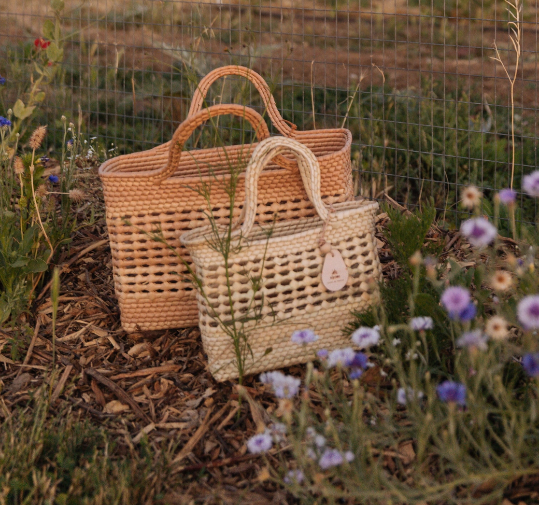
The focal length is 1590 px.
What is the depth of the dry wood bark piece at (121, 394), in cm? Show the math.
Edge pixels: (86, 368), (151, 421)
Actual size ≈ 13.1 cm
Apparent size = √((151 − 86)² + (421 − 368)²) = 84 px
Distance from the camera = focal length × actual size ÷ apparent size = 1590 × 13.1 ÷ 84 = 248.0 cm
